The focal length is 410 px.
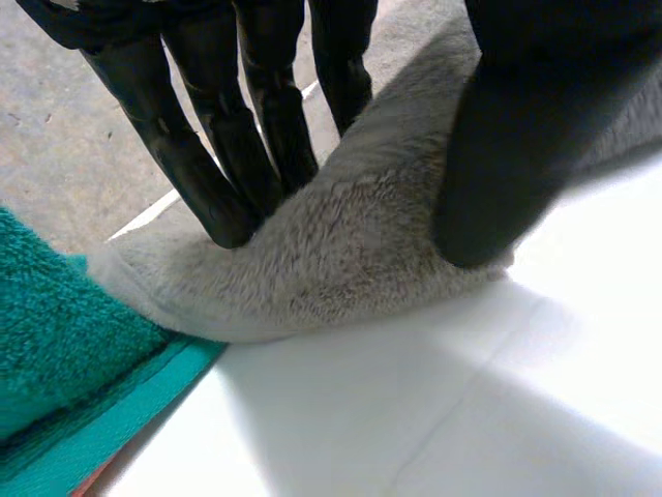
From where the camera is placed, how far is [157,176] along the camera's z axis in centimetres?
55.1
